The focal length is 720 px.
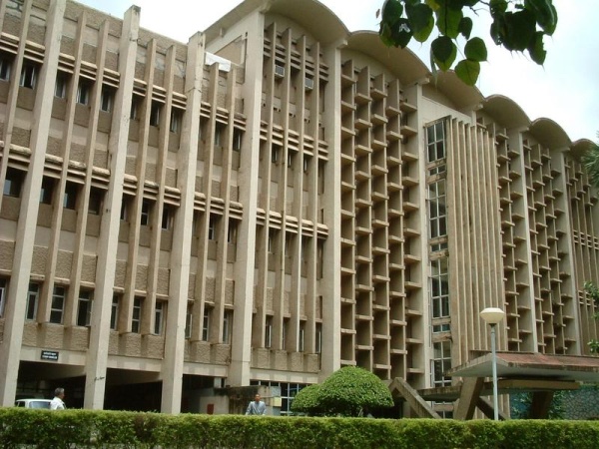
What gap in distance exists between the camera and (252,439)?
1480 cm

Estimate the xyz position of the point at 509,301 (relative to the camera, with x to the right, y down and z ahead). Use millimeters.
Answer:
(12112, 4459, 41688)

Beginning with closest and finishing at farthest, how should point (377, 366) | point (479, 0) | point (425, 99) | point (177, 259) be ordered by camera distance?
point (479, 0), point (177, 259), point (377, 366), point (425, 99)

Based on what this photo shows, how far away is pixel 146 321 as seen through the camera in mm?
27297

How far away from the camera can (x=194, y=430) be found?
14547 millimetres

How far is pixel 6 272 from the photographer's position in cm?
2448

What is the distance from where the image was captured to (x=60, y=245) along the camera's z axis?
2627 centimetres

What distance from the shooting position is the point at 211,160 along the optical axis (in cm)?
3055

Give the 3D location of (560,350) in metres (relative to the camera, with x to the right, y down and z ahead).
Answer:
(16.43, 7.95, 45.53)

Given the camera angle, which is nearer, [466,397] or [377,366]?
[466,397]

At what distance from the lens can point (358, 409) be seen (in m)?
25.7

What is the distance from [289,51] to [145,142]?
9568mm

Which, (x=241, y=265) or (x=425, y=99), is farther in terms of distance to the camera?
(x=425, y=99)

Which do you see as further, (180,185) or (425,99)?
(425,99)

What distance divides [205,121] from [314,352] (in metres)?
11.3

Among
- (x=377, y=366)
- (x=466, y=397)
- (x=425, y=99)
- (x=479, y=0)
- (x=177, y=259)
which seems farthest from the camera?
(x=425, y=99)

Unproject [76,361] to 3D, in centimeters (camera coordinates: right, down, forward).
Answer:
(-788, 485, 2553)

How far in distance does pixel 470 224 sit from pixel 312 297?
1140cm

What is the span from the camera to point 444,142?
39406 mm

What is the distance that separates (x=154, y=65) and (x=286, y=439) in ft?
64.4

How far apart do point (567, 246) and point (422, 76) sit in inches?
659

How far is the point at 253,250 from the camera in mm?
30625

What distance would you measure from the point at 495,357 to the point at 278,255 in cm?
1377
